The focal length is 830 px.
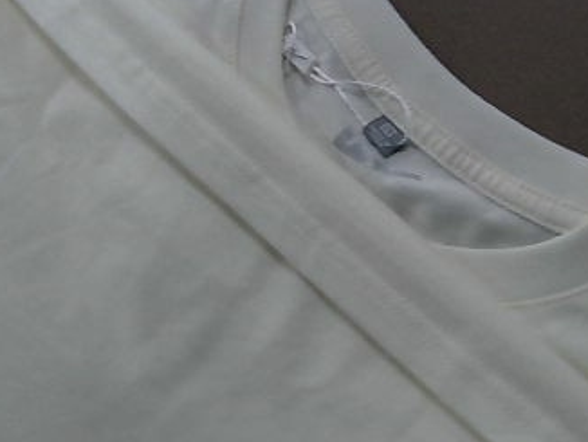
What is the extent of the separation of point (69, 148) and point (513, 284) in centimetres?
19.4

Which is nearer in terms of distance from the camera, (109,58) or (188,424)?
(188,424)

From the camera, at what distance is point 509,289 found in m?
0.294

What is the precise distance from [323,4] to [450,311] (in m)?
0.130

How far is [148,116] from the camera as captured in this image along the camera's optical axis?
1.129ft

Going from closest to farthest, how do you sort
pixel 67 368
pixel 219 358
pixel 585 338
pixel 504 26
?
pixel 585 338, pixel 504 26, pixel 219 358, pixel 67 368

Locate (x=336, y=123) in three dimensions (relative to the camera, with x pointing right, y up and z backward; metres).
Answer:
(0.017, 0.038, -0.324)

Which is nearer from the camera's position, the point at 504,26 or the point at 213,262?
the point at 504,26

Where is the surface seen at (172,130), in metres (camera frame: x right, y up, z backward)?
(-0.048, 0.036, -0.340)

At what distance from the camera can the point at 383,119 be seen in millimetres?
317

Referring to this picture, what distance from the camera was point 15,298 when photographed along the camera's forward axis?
368 millimetres

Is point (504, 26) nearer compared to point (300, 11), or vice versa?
point (504, 26)

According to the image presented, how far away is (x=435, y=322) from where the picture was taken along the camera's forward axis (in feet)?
0.973

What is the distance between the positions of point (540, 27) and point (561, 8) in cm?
1.0

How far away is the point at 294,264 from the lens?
31.8 cm

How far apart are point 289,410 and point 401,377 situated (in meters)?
0.045

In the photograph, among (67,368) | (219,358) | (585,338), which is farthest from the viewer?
(67,368)

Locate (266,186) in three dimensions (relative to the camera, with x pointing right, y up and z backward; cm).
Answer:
(-1.1, 1.3, -32.4)

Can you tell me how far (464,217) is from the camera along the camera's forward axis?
301 mm

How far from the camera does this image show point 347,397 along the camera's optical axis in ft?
1.008

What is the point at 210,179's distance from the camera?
1.096 feet

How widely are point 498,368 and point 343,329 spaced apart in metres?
0.060

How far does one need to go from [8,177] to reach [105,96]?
0.060 m
